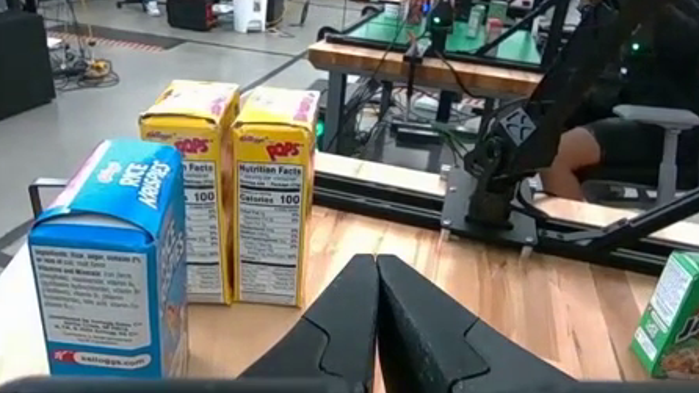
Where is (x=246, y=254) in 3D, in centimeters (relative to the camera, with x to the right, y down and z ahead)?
(-6.2, 3.5, 30.5)

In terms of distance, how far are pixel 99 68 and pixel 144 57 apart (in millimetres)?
745

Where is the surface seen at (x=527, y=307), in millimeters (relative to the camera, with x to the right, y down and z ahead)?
(201, 126, 582)

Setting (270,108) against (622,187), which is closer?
(270,108)

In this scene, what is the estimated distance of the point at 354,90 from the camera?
7.259 ft

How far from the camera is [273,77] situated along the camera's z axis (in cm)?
423.7

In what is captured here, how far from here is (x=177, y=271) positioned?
213mm

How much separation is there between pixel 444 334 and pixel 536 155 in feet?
1.97

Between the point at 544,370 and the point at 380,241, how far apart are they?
615mm

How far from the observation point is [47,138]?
2.87 m

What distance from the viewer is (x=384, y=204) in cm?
73.3

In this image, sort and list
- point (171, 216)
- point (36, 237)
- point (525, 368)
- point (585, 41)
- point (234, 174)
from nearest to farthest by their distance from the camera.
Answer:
point (525, 368)
point (36, 237)
point (171, 216)
point (234, 174)
point (585, 41)

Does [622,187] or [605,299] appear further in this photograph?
[622,187]

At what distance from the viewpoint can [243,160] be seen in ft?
0.90

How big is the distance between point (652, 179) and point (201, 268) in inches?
70.52

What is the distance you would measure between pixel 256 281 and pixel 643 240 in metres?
0.60

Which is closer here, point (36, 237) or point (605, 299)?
point (36, 237)

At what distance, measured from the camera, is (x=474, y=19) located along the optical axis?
84.11 inches

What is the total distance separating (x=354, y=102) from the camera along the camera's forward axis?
2200mm

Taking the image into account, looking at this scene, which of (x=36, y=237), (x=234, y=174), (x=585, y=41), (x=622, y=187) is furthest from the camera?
(x=622, y=187)

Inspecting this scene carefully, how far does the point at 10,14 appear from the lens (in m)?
3.00

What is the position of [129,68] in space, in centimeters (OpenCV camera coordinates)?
(-184.9, -107.9, 417.4)

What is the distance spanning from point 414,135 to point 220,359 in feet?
8.25
